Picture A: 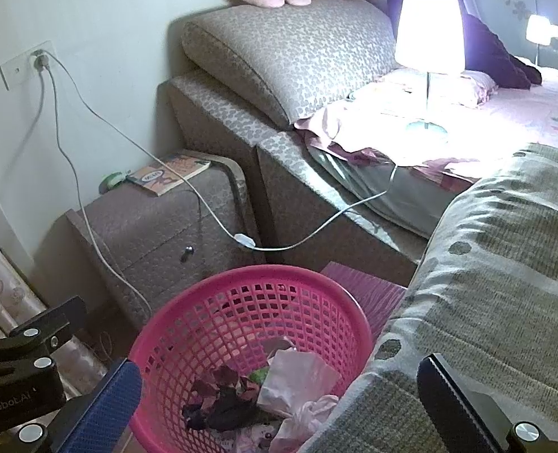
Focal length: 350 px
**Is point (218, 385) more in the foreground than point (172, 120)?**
yes

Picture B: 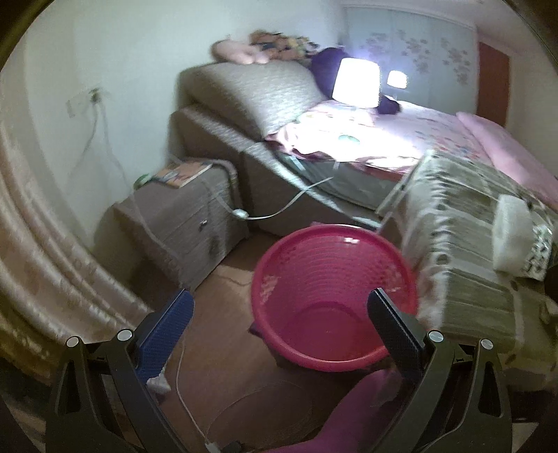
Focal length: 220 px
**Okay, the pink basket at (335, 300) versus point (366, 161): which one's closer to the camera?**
the pink basket at (335, 300)

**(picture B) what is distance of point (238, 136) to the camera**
about 84.9 cm

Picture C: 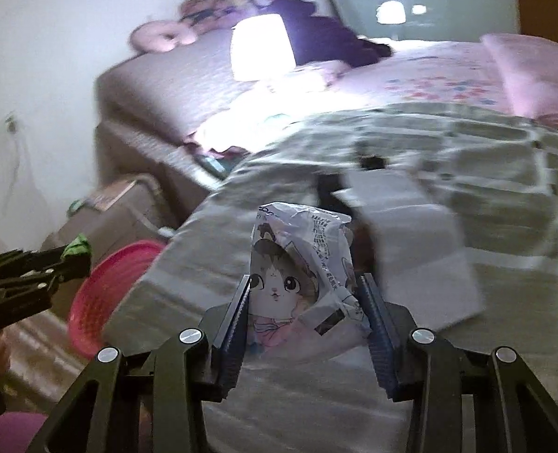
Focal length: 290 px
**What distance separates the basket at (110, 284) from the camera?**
about 42.4 cm

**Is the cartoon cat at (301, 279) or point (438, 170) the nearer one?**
the cartoon cat at (301, 279)

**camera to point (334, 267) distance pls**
about 10.8 cm

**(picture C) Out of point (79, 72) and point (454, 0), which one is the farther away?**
point (454, 0)

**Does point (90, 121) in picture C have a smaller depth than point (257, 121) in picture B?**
no

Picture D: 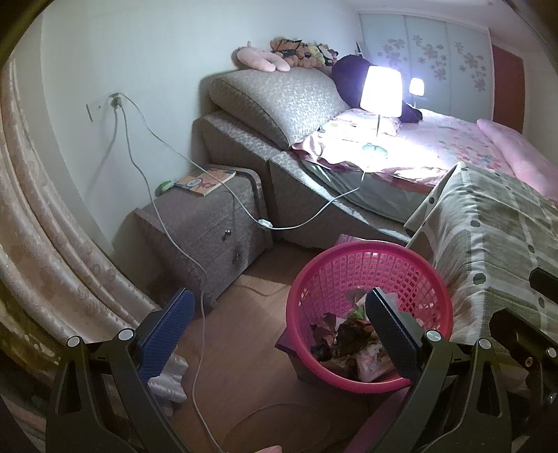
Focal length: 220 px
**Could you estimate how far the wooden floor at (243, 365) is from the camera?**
about 66.8 cm

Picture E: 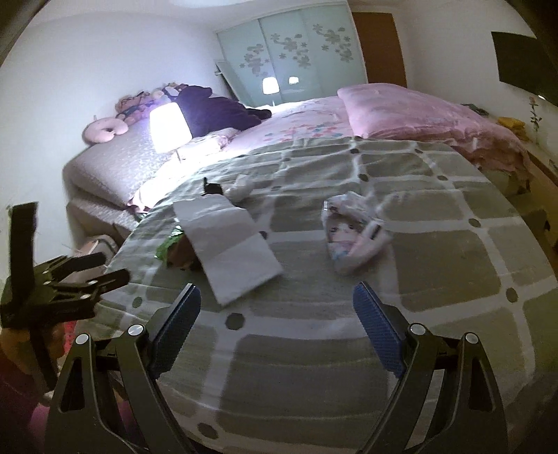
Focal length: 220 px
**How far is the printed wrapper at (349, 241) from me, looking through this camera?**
about 16.5 cm

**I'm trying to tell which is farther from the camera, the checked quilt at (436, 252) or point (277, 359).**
the checked quilt at (436, 252)

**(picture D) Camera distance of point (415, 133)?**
about 95.3 cm

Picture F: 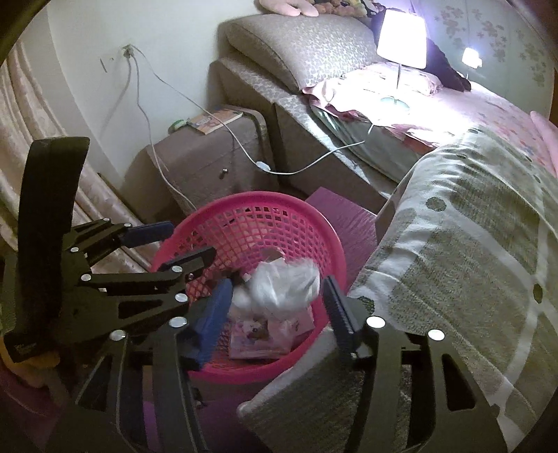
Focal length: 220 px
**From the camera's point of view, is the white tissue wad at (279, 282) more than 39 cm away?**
no

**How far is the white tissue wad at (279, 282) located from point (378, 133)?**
about 55.6 cm

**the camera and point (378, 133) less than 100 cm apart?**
yes

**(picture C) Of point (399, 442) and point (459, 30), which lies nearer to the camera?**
point (399, 442)

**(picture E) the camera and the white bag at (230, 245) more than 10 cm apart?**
yes

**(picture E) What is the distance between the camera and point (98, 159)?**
about 83.3 cm

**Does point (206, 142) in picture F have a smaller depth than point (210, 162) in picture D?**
yes

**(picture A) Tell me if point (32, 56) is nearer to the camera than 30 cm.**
no

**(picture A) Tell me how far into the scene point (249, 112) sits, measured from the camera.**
about 97.3 cm

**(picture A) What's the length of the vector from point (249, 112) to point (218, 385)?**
about 81.5 cm

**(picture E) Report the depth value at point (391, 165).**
about 28.4 cm

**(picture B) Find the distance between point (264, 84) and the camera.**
about 88.8 cm

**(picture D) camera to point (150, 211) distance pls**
about 75.1 cm

